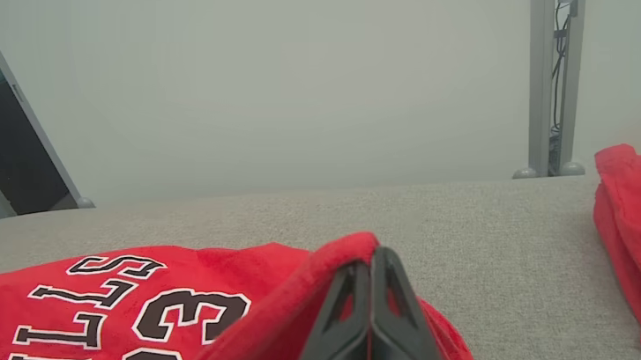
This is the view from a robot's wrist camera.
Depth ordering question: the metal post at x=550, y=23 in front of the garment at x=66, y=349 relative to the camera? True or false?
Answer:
false
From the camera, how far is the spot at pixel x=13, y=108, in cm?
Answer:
The spot at pixel x=13, y=108 sits about 167.0 centimetres away.
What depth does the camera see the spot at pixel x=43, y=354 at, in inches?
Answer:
About 10.9 inches.
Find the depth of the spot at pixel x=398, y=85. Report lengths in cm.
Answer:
The spot at pixel x=398, y=85 sits about 70.3 centimetres away.
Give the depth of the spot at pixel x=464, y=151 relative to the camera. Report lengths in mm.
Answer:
The depth is 719 millimetres.
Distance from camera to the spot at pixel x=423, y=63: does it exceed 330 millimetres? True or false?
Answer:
true
